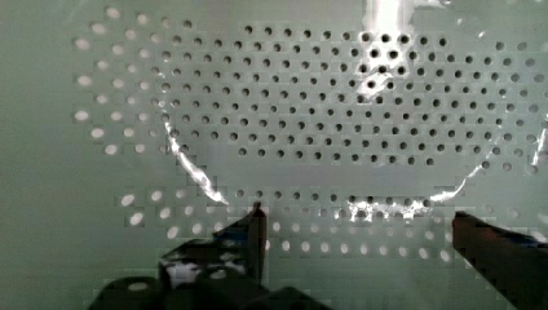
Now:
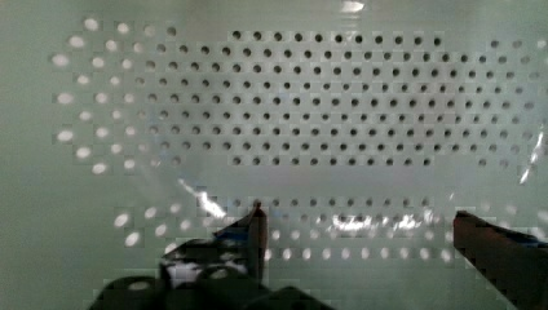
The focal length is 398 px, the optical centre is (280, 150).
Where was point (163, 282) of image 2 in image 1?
on the gripper
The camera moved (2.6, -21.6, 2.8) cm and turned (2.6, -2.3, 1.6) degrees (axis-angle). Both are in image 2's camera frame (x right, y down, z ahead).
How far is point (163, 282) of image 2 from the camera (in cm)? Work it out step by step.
In image 1: it moves with the camera, so can't triangulate
Depth: about 10.1 cm
